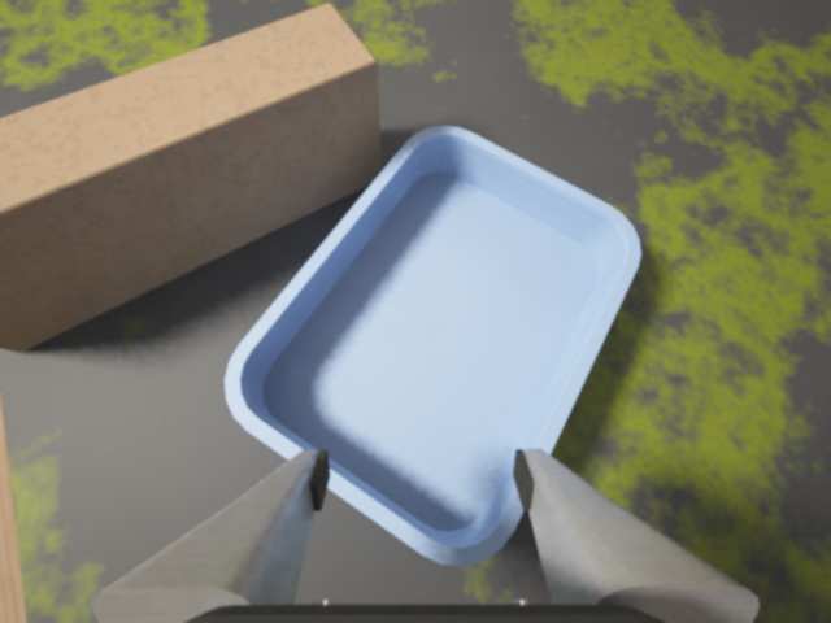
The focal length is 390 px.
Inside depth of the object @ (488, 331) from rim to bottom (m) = 0.03
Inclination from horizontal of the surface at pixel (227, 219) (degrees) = 90
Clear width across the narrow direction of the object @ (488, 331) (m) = 0.14
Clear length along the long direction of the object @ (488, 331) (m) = 0.19
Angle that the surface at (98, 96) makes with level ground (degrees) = 0
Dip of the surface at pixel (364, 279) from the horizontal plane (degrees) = 0
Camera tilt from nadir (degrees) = 20
